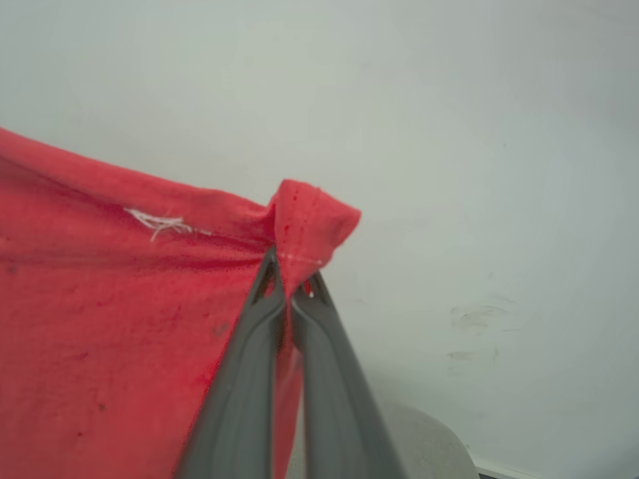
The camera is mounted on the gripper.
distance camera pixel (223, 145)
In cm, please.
48.4
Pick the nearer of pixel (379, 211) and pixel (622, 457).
pixel (379, 211)
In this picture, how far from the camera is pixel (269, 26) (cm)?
40.9
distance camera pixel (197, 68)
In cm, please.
43.9
